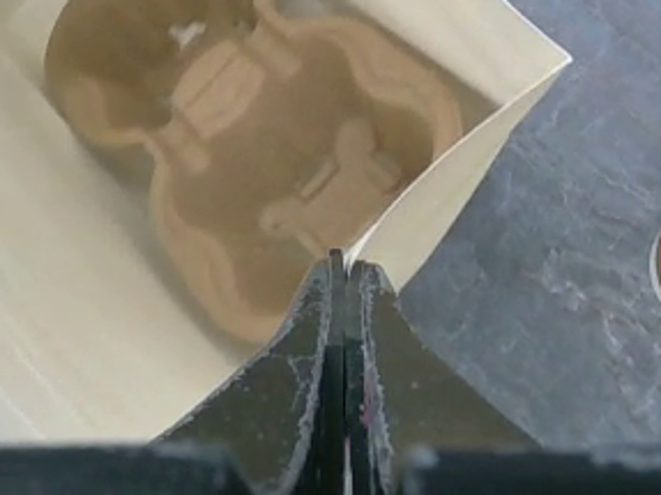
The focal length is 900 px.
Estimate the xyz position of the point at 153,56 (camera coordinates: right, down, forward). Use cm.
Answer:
(-6.8, -7.4, 34.4)

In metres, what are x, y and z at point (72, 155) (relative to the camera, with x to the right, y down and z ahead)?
(-0.095, -0.035, 0.335)

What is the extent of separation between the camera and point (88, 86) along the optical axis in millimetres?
346

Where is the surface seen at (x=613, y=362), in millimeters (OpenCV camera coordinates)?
(130, 52, 417)

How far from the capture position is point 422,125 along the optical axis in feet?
0.932

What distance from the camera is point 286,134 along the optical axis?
322 millimetres

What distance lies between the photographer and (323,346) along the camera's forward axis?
0.351 ft

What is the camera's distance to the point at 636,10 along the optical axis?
1.474 feet

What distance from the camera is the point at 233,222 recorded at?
0.323 m

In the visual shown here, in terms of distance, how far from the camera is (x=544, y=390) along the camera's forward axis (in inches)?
16.22

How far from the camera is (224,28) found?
0.335m

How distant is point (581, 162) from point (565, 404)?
11.5 centimetres

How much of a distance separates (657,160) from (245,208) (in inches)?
8.80

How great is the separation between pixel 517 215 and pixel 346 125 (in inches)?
5.46

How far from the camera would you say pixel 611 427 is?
1.351ft

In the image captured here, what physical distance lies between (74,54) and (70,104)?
2.0 cm
